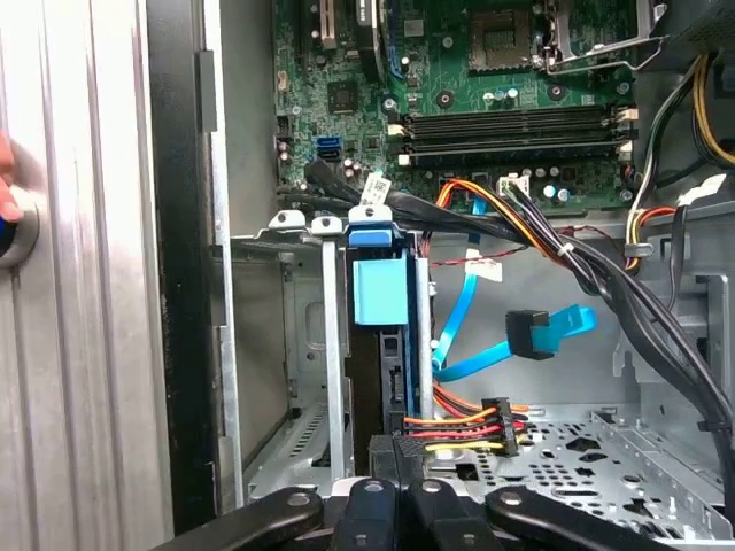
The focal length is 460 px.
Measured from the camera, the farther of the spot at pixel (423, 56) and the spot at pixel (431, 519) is the spot at pixel (423, 56).
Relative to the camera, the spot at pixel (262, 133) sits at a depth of 0.30 meters.
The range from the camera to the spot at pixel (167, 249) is 0.17 meters.
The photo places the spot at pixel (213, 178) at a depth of 0.18 meters.
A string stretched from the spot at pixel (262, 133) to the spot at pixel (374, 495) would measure 0.25 meters.
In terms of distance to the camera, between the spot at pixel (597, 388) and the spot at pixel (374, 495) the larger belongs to the spot at pixel (597, 388).
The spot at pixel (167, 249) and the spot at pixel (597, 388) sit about 0.30 meters from each other.
